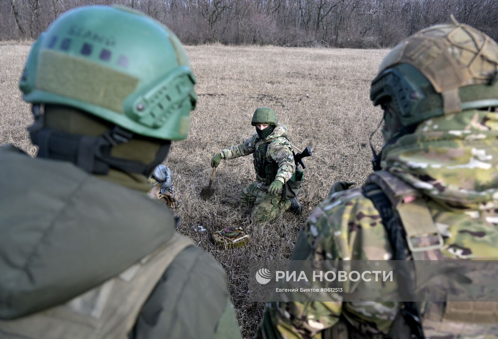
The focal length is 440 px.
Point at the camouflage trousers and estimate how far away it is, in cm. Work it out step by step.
Pixel: (263, 203)
Edge pixels: (240, 192), (282, 213)
Span in the image = √((282 − 240)² + (213 − 192)²) = 47 px
Physical span ≈ 37.0 cm
Distance = focal length × physical span ÷ span in the image = 440 × 37.0 ÷ 47 = 346.4 cm
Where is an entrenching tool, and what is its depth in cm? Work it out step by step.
Pixel: (207, 188)
Edge pixels: (205, 198), (215, 167)
Span in the image = √((215 − 205)² + (198 − 167)²) = 33 px
Physical span ≈ 27.6 cm
Distance = focal length × physical span ÷ span in the image = 440 × 27.6 ÷ 33 = 368.0 cm
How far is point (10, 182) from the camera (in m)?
1.152
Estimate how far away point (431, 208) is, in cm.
141.6
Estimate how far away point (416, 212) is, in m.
1.391
